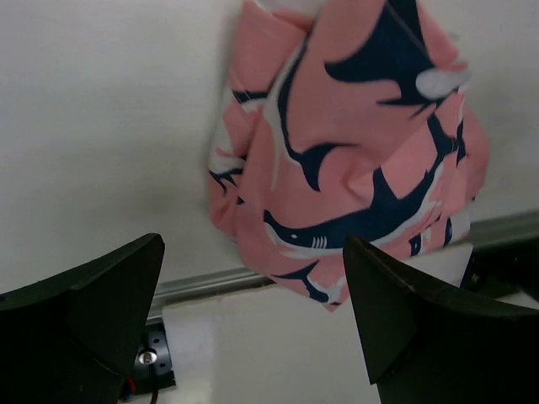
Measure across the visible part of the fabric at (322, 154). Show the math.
Real span ≈ 24.4 cm
Edges: (210, 154), (488, 154)
Span in pixels = 488 − 210 = 278 px
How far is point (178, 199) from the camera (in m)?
0.290
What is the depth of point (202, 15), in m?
0.232
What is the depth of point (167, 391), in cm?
38.3
